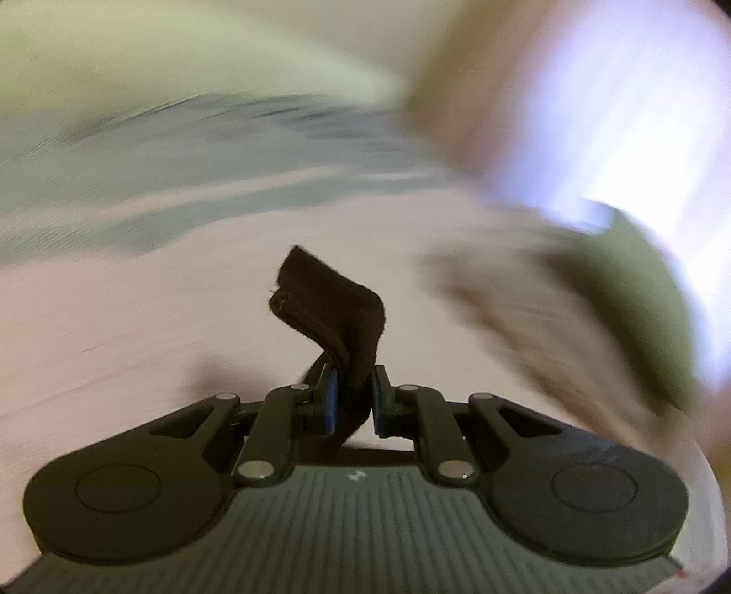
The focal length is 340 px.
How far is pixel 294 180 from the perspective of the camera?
1.798 feet

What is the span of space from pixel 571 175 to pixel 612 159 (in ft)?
0.69

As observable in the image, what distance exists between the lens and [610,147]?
1039 millimetres

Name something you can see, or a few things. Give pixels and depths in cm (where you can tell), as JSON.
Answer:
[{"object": "black sleeve", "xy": [336, 306]}, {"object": "pillows", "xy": [656, 312], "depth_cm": 39.9}]

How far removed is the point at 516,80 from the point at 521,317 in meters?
1.22

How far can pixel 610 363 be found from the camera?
1.458 feet

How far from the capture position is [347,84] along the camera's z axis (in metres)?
0.85

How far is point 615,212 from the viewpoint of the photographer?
54.2 cm

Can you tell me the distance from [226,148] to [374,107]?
65.3 centimetres

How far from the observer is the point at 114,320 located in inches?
9.20

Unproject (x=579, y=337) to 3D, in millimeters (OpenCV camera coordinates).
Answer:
(326, 61, 454)

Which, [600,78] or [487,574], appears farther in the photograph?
[600,78]

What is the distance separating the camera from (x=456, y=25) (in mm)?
1114

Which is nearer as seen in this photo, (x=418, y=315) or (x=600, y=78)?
(x=418, y=315)

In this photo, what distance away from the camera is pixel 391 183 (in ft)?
2.47

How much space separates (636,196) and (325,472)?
160.1 centimetres

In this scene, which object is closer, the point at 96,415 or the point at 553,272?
the point at 96,415

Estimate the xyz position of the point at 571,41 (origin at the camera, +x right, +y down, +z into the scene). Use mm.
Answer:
(836, -1058, 903)
